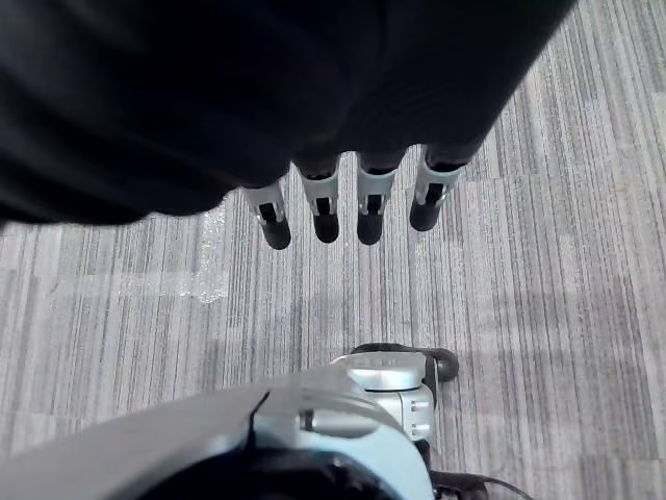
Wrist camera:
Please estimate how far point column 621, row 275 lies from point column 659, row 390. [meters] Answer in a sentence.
The segment joining point column 621, row 275 and point column 659, row 390 has a length of 0.181 m.
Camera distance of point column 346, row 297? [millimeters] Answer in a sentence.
From the viewpoint of this photo, point column 346, row 297 is 615 mm away.
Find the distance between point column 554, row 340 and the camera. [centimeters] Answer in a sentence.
The camera is separated from point column 554, row 340 by 53.7 cm.
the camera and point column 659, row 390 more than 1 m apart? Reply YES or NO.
NO
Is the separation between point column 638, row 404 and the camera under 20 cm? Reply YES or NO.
NO
